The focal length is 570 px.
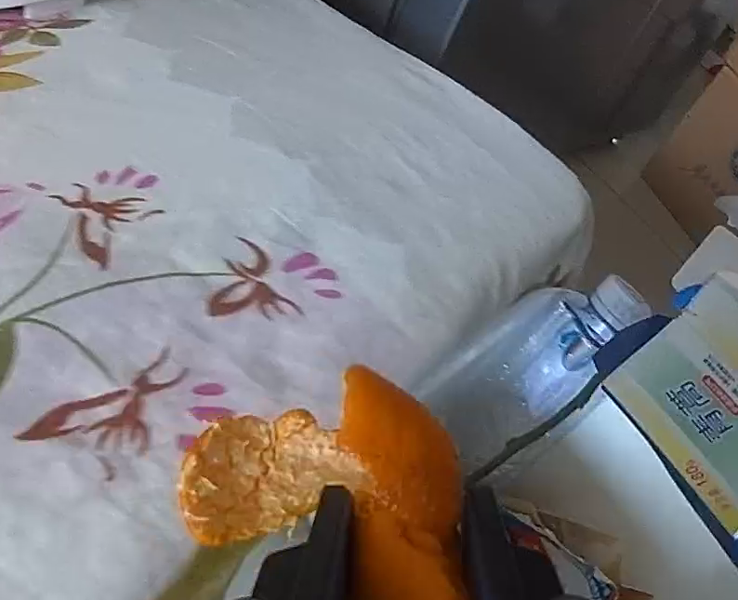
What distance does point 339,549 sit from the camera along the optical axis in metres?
0.09

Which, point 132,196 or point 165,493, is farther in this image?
point 132,196

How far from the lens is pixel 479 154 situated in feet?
0.97

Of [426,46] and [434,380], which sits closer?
[434,380]

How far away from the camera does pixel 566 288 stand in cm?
31.8

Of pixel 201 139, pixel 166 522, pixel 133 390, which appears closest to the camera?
pixel 166 522

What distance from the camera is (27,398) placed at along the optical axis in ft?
0.49

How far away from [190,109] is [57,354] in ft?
0.47

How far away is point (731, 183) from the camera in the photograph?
0.86 meters

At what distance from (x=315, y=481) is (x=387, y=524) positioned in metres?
0.02

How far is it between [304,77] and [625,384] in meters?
0.23

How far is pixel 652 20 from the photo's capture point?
2.235 feet

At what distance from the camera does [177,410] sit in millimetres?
162

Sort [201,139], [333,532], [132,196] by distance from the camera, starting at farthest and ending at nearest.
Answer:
[201,139], [132,196], [333,532]

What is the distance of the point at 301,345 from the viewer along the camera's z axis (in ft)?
0.62

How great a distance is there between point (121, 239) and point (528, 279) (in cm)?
17.9

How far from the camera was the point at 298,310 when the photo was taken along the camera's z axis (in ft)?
0.65

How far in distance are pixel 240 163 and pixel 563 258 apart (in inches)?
6.94

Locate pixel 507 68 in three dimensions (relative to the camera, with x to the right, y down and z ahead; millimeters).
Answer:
(138, -243, 550)

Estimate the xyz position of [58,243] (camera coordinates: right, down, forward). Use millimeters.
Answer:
(-114, -23, 188)

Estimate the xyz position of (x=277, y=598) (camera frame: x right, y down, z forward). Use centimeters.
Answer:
(-1.5, 4.6, 7.9)

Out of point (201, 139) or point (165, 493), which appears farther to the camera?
point (201, 139)

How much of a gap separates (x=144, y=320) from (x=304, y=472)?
0.09 metres
